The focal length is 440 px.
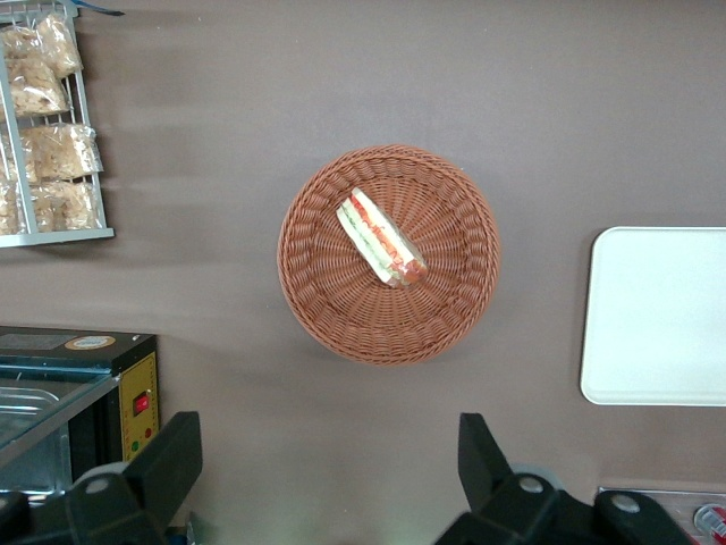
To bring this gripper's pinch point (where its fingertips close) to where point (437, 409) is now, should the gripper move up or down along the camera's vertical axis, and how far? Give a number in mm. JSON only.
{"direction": "down", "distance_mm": 149}

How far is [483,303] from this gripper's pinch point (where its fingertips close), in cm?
45.6

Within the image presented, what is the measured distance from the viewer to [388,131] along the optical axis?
611 mm

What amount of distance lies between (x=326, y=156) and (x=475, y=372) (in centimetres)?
38.8

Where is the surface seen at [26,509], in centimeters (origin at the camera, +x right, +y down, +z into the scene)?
(-7.9, 5.4, 10.2)

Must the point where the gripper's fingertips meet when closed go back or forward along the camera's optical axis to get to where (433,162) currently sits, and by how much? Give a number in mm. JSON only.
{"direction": "forward", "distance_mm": 398}

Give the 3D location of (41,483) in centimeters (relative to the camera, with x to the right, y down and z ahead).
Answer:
(-44.1, 27.8, 59.6)

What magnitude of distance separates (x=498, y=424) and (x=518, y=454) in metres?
0.061

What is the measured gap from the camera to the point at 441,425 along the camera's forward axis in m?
0.680

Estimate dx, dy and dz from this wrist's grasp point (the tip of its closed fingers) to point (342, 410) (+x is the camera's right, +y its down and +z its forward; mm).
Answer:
(-25, 152, 518)

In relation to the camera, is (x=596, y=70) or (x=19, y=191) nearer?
(x=19, y=191)

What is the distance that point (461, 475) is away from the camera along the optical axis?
14.4cm

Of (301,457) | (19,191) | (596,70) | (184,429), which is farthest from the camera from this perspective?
(301,457)

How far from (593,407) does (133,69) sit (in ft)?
2.729

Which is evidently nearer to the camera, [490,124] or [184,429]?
[184,429]

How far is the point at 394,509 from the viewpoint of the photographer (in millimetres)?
706

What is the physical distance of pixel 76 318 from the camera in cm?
67.2

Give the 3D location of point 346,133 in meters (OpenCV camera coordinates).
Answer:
(-0.027, -0.202, 0.614)

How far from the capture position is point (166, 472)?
0.399 ft

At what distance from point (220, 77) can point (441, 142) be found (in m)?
0.320

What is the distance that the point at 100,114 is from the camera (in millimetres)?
622

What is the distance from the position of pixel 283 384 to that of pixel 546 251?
1.440 feet

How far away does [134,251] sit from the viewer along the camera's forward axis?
65.2 cm

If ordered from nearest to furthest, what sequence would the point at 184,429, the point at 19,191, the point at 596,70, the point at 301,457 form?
the point at 184,429
the point at 19,191
the point at 596,70
the point at 301,457

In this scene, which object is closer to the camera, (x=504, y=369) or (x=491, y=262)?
(x=491, y=262)

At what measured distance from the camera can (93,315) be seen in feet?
2.198

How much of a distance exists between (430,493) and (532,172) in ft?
1.692
